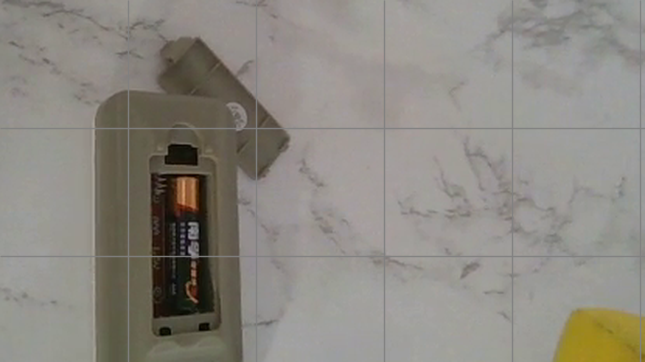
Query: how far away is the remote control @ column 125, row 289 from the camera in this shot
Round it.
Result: 7 in
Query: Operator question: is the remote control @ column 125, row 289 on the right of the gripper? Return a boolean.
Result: false
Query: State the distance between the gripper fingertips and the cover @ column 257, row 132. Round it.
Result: 6 in
